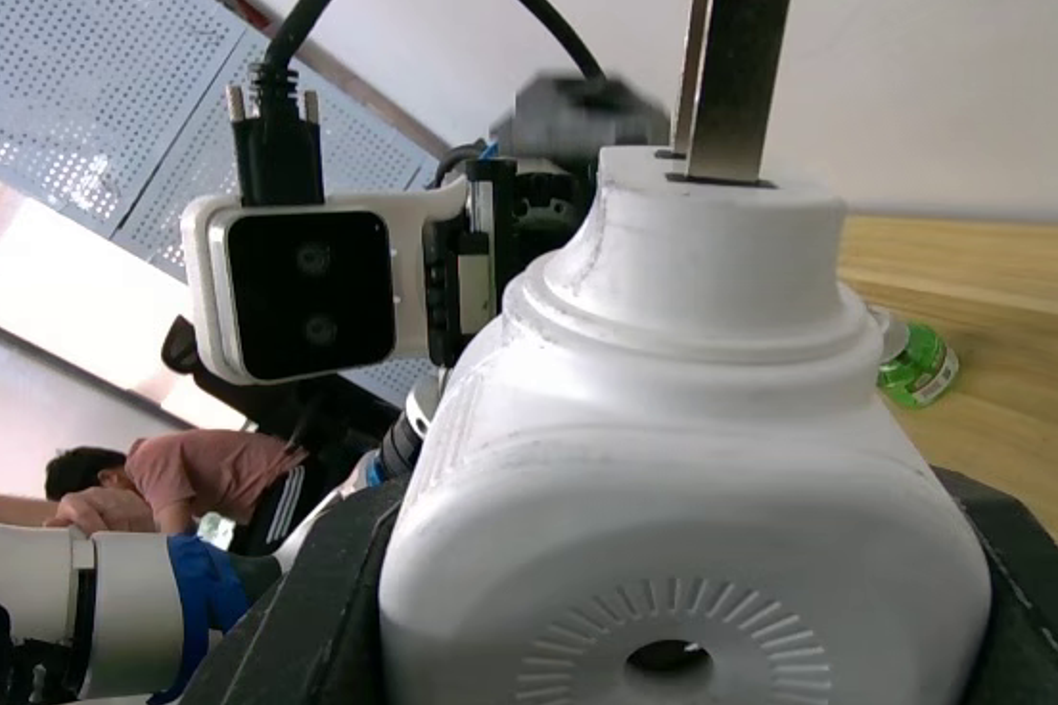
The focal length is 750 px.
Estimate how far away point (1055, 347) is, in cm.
38.5
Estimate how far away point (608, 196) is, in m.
0.066
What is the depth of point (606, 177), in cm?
6.9
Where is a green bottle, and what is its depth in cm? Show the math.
Location: (917, 372)
Edges: (912, 322), (921, 406)
Size in the image = sqrt((921 - 912)**2 + (406 - 322)**2) = 84 px
Actual size ~ 4.9 cm
Distance from the camera = focal length * actual size / size in the image = 750 * 4.9 / 84 = 43.8 cm
